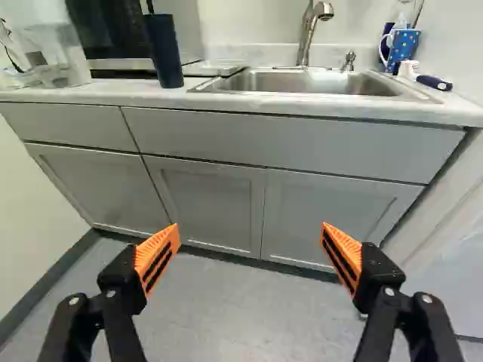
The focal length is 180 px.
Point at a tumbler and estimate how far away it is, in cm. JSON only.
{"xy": [164, 53], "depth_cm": 48.1}
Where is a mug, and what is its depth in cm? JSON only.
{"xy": [404, 46], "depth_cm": 63.3}
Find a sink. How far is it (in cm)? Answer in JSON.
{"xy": [310, 82], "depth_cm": 78.4}
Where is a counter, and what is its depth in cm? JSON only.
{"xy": [106, 93], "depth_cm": 51.7}
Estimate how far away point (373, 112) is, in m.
0.406
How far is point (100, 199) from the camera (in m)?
0.901
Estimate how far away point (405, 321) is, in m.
0.101
